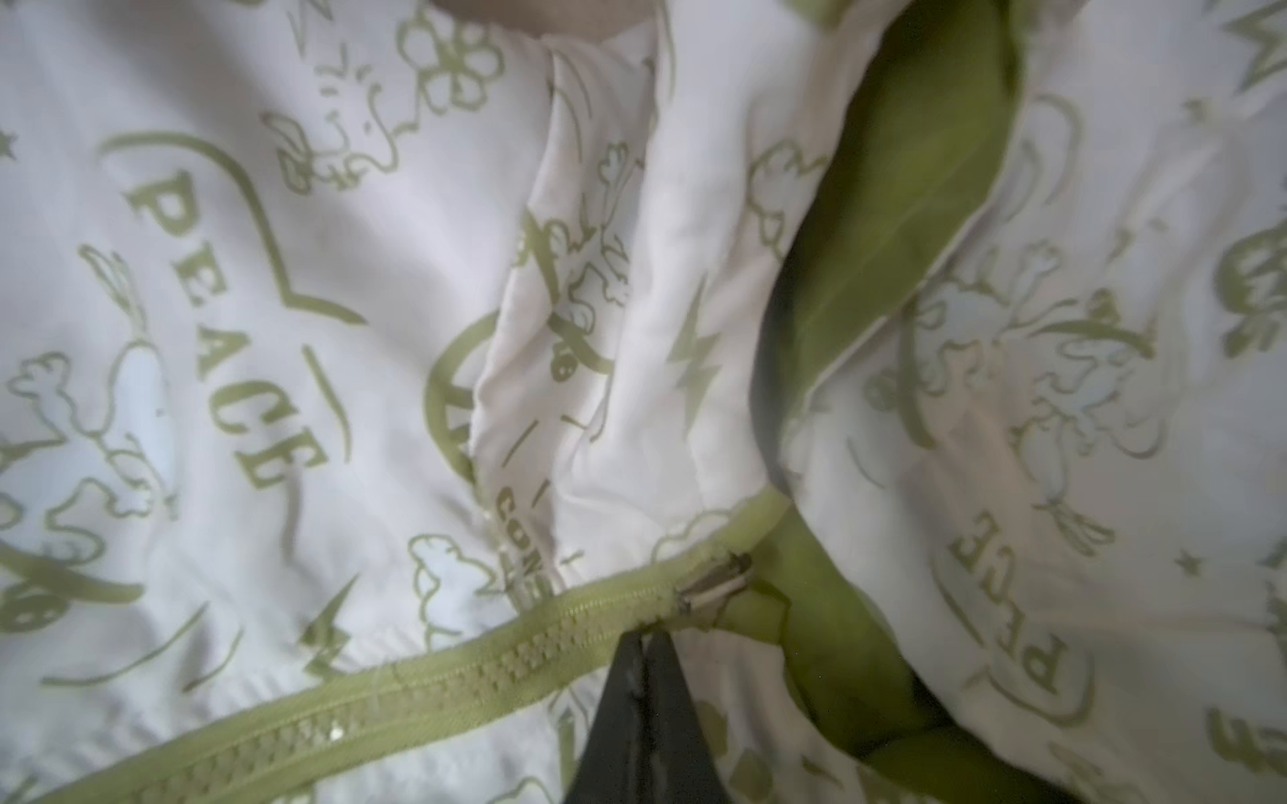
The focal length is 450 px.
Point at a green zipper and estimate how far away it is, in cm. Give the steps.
Position in the image: (382, 710)
Opposite edges: (416, 657), (449, 735)
Size in the image = √((449 - 416)² + (735 - 657)²) = 85 px
Actual size ≈ 1.6 cm
Distance from the camera = focal length × actual size / size in the image = 450 × 1.6 / 85 = 8.5 cm
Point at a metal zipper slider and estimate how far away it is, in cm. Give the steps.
Position in the image: (726, 579)
Opposite edges: (678, 601), (751, 565)
Size in the image = √((751 - 678)² + (601 - 565)²) = 81 px
Actual size ≈ 1.9 cm
Distance from the camera = focal length × actual size / size in the image = 450 × 1.9 / 81 = 10.6 cm
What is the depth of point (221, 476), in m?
0.08
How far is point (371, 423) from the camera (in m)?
0.08
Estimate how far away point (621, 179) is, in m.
0.09
